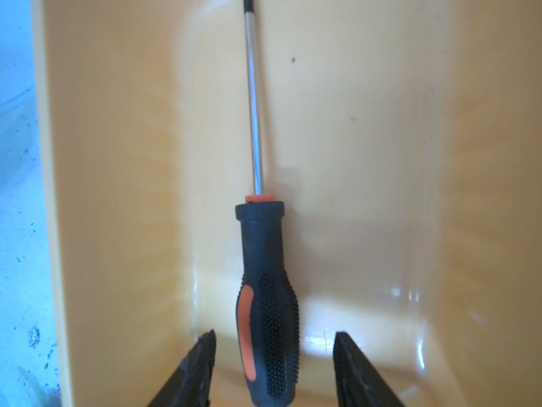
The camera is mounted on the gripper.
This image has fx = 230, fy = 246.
From point (219, 37), how far is point (160, 357), in cm? 17.2
How far does point (268, 357) lie from the point of view of this shot, in cm? 10.5
What's the depth of point (219, 37) in this frame, in cm? 13.0
What is the depth value of point (430, 253), in cm? 10.9
Quick one: how much further out is point (174, 334) than point (79, 262), in cm? 4.6
How far is it from point (268, 357) over to point (174, 334), in cm? 6.8
